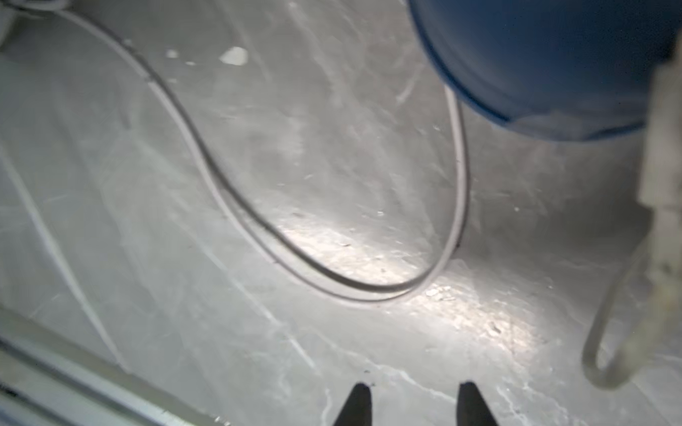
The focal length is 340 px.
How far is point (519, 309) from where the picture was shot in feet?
0.483

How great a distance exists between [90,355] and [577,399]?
28.9 centimetres

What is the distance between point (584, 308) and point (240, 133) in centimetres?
18.5

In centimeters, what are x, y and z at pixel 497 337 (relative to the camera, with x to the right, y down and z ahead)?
(7.7, 5.6, 15.3)

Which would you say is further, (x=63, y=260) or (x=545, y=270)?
(x=63, y=260)

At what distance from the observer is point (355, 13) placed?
15.5cm

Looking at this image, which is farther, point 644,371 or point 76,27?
point 76,27

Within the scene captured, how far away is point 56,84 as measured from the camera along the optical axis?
224mm

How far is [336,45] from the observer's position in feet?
0.526

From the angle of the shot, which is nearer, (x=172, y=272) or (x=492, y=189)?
(x=492, y=189)

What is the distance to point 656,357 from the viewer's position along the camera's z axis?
5.03 inches

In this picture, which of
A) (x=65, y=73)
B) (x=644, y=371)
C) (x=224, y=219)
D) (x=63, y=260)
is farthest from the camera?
(x=63, y=260)

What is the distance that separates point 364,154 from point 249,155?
62mm

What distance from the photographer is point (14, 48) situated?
23.0 cm

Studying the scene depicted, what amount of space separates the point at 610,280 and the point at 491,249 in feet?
0.173

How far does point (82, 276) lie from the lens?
0.243m

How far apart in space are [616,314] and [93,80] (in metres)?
0.291

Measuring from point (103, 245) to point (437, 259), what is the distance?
0.656 feet

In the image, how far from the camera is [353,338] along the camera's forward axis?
0.595 feet

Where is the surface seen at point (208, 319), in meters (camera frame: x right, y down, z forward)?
(-0.073, 0.057, 0.214)

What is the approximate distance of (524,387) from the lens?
15.2 cm

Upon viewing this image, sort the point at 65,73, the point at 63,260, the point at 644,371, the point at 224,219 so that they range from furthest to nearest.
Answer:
the point at 63,260, the point at 65,73, the point at 224,219, the point at 644,371

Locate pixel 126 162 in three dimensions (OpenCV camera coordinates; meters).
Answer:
(-0.116, -0.027, 0.216)
